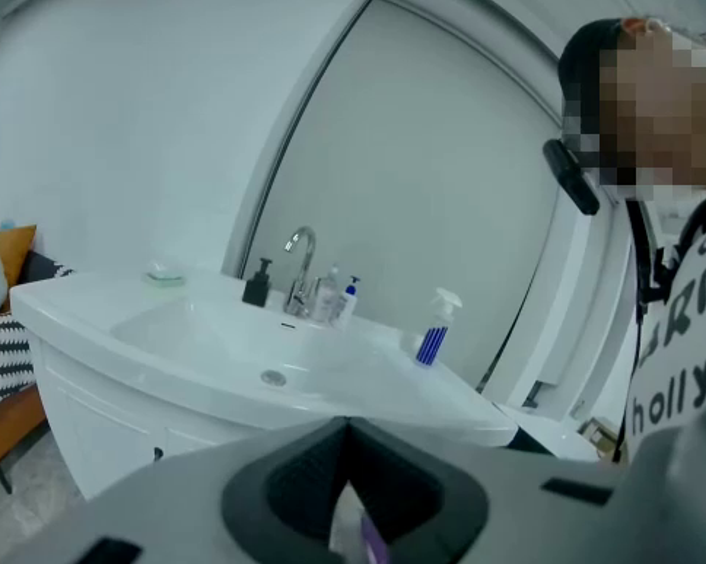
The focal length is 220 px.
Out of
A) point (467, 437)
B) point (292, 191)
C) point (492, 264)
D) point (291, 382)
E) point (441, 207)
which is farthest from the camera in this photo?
point (492, 264)

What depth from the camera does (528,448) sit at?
500mm

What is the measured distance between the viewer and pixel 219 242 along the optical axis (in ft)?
2.124

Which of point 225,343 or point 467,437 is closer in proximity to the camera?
point 467,437

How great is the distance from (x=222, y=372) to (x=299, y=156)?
32.06 inches

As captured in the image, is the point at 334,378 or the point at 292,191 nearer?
the point at 334,378

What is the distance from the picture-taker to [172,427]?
24.2cm

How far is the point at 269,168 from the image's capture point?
778 millimetres

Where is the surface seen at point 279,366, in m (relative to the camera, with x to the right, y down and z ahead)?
(-0.211, 0.238, 0.576)

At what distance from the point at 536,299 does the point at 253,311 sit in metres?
1.506

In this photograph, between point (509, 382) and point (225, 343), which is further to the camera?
point (509, 382)

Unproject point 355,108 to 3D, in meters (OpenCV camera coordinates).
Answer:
(0.012, -0.747, 0.831)

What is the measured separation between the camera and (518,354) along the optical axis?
1.107m

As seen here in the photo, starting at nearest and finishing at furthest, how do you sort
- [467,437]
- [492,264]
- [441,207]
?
1. [467,437]
2. [441,207]
3. [492,264]

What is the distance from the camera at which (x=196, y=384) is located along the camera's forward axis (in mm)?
216

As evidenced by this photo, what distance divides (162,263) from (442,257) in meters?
1.127

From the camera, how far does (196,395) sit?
217 mm

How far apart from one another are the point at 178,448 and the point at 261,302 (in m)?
0.416

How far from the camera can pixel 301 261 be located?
2.872 feet

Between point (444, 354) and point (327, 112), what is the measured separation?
1.291m

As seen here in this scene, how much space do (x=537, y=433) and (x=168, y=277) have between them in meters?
1.372

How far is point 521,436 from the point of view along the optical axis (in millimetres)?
553

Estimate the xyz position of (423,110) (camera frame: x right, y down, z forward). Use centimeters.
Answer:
(32.7, -81.1, 88.5)
